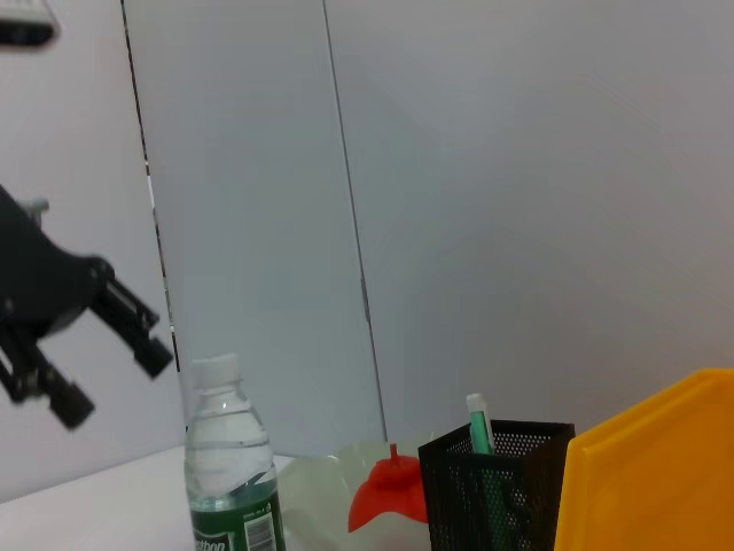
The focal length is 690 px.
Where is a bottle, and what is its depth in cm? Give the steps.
Location: (231, 470)
Opposite edges: (185, 461), (271, 450)
Apparent size = √((271 − 185)² + (461 − 450)²) = 87 px
Real size ≈ 5.7 cm
Distance from the camera = focal length × real size ÷ apparent size = 690 × 5.7 ÷ 87 = 45.2 cm
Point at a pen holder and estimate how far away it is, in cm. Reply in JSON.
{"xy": [496, 502], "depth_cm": 40.1}
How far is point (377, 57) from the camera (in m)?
0.698
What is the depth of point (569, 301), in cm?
58.7
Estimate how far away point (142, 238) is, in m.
1.019
